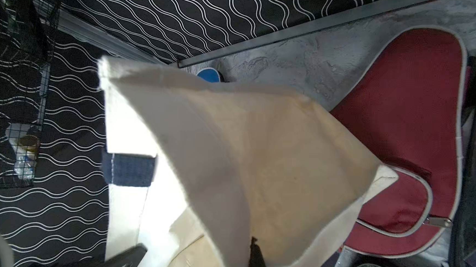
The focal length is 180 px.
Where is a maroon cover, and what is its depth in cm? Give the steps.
Position in the image: (406, 133)
Edge pixels: (391, 258), (401, 34)
Size in the image = √((401 − 391)² + (258 − 34)²) = 224 px
Actual size ≈ 27.7 cm
Distance = focal length × actual size ÷ size in the image = 180 × 27.7 ÷ 224 = 22.3 cm
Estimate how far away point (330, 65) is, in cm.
32.3
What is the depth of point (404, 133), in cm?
23.5
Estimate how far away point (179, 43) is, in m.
0.53
